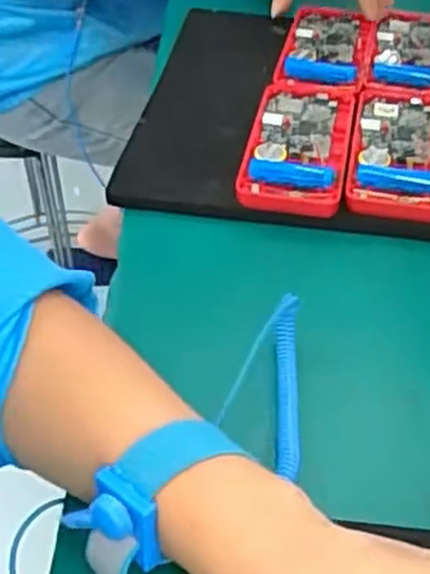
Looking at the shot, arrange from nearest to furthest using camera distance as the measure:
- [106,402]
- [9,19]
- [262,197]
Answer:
[106,402] < [262,197] < [9,19]

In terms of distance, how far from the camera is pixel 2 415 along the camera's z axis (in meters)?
0.304

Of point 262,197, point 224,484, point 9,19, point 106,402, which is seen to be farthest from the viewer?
point 9,19

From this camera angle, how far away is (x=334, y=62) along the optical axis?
549 millimetres

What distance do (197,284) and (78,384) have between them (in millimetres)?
183

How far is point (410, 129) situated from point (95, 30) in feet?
1.616

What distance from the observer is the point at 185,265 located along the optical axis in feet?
1.532

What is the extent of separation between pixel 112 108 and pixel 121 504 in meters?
0.669

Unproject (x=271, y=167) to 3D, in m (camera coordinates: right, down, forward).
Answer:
(0.035, -0.073, 0.462)

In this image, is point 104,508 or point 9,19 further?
point 9,19

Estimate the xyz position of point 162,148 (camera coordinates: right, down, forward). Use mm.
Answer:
(-34, -91, 499)

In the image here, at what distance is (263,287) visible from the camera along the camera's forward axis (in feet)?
1.530

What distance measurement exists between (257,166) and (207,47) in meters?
0.192

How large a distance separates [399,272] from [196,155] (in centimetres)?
14.8

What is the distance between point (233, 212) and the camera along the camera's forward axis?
1.497 ft

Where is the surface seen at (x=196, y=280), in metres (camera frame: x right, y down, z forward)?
(-0.011, -0.004, 0.470)

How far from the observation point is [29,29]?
84.1 cm

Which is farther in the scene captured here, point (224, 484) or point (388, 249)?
point (388, 249)

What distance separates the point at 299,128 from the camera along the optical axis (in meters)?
0.499

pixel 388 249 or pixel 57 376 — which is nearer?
pixel 57 376

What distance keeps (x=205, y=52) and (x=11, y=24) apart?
329mm

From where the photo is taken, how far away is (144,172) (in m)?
0.479

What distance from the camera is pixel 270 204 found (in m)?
0.446
